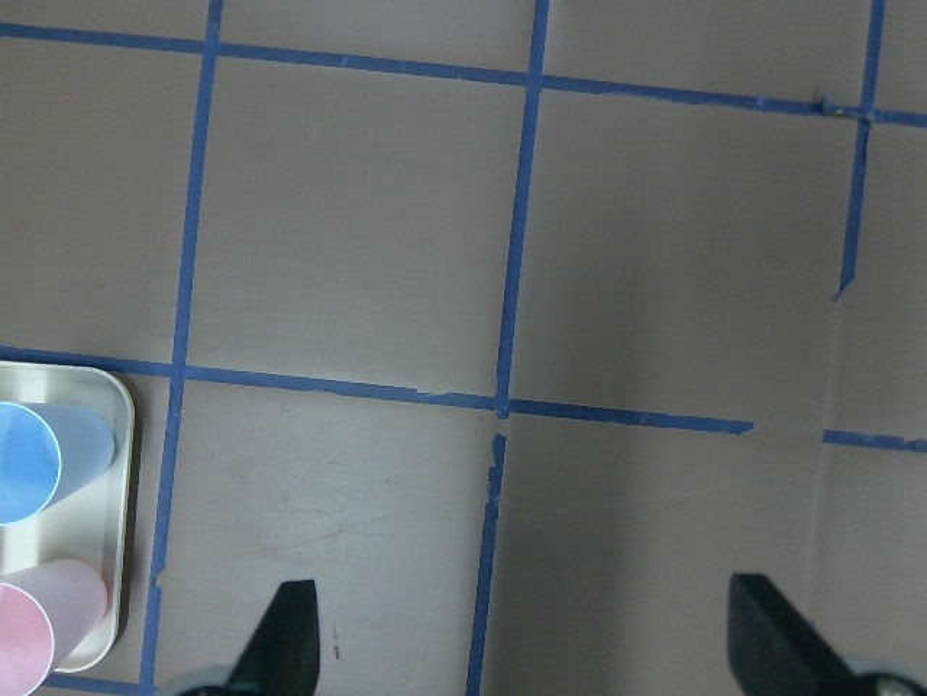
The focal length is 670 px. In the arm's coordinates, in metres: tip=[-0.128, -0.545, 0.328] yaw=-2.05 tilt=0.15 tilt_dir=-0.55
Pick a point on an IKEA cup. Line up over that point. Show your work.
IKEA cup: at (39, 470)
Spot straight below the gripper: (484, 447)
Gap right in the image ≈ -0.318 m
Gap up in the image ≈ -0.008 m
Image right, in the arm's axes = (cos(yaw), sin(yaw)) = (cos(-2.05), sin(-2.05)) = (-0.461, -0.887)
Image up, in the arm's axes = (-sin(yaw), cos(yaw)) = (0.887, -0.461)
Move = gap right · image right + gap up · image up = -0.318 · (-0.461, -0.887) + (-0.008) · (0.887, -0.461) = (0.140, 0.286) m
Target = tip + move = (-0.128, -0.545) + (0.140, 0.286) = (0.012, -0.259) m
Distance to move = √(0.140² + 0.286²) = 0.318 m
Lined up before the move (within 0.02 m)? 0.318 ≥ 0.02, so no
